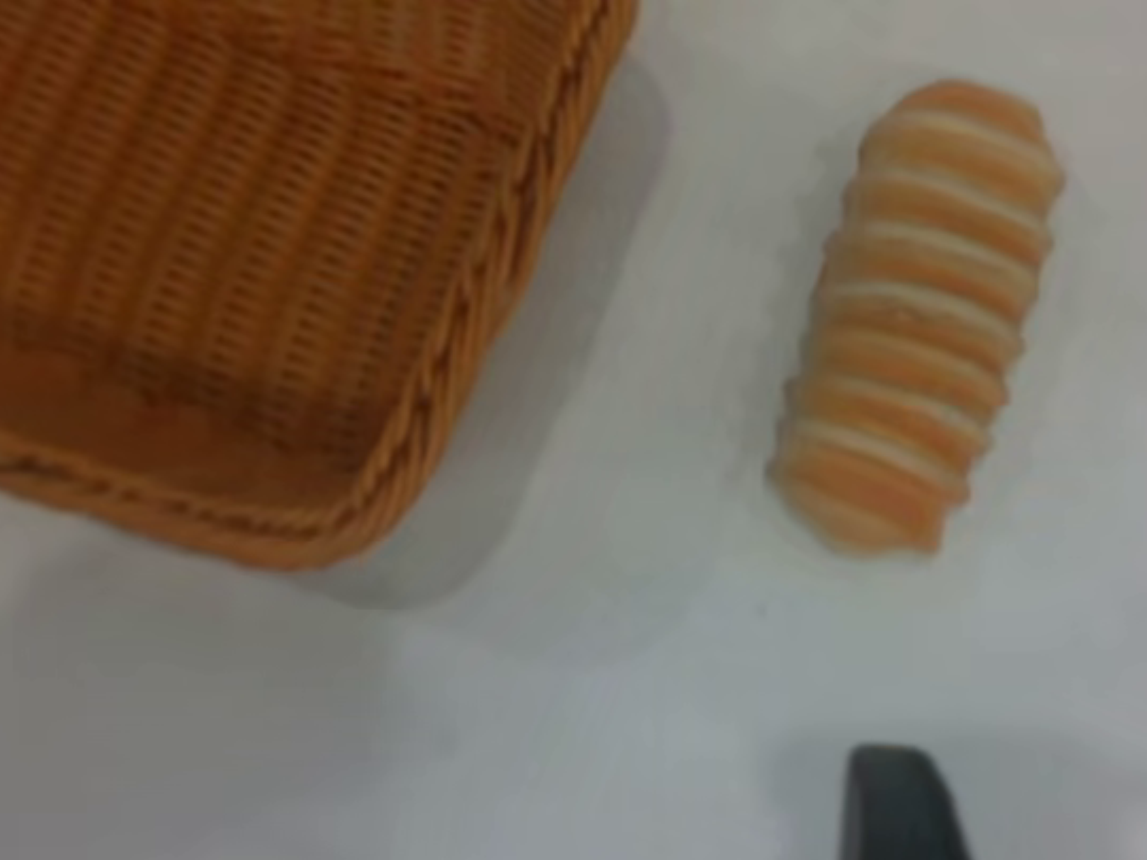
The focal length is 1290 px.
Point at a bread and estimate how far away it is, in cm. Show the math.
Pixel: (916, 317)
Opposite edges: (855, 553), (980, 88)
Apparent size = sqrt((980 - 855)^2 + (553 - 88)^2) = 482 px
Actual size: about 14.8 cm
Distance from the camera = focal length * actual size / apparent size = 1290 * 14.8 / 482 = 39.6 cm
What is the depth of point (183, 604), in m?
0.411
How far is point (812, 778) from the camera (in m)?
0.388
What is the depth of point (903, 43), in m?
0.433
